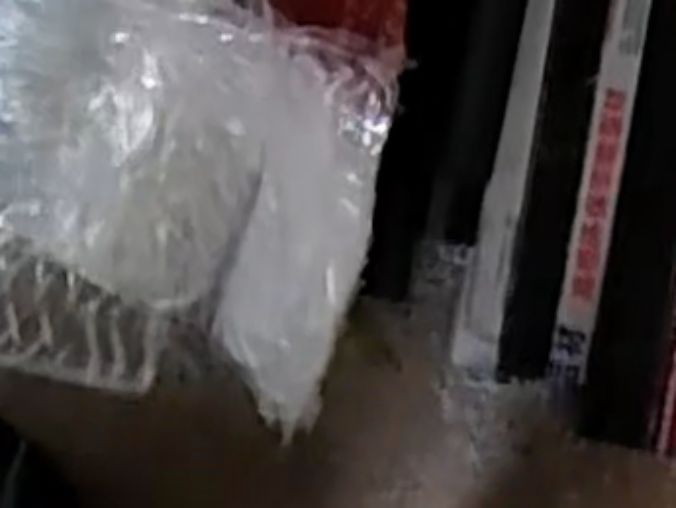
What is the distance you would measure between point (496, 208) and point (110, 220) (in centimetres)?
17.8

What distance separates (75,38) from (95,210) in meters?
0.069

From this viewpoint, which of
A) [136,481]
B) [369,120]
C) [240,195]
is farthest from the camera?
[136,481]

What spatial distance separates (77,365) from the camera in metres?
0.593

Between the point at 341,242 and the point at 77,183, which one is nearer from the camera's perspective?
the point at 341,242

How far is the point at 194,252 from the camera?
53.5 centimetres

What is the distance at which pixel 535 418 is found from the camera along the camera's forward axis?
0.626 meters

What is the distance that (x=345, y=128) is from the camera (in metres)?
0.454

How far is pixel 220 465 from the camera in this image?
608mm

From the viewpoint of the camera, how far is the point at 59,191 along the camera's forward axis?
0.549 m

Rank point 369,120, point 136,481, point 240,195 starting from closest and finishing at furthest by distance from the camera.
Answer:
point 369,120 → point 240,195 → point 136,481

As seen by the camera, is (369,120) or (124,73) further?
(124,73)

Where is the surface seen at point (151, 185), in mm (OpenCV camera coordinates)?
(-72, -26, 535)

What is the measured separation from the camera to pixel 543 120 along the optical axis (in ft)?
2.046

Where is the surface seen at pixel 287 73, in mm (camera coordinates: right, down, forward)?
(-18, -63, 485)

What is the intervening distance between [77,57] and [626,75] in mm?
246

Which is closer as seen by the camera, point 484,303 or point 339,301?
point 339,301

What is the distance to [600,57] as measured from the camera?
0.626 meters

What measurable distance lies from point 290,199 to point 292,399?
0.072 meters

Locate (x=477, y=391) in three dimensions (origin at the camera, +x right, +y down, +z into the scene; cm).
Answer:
(6.4, 6.3, 62.7)

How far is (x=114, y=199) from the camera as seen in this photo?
1.776 feet

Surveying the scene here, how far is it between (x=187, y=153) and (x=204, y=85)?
0.089 ft
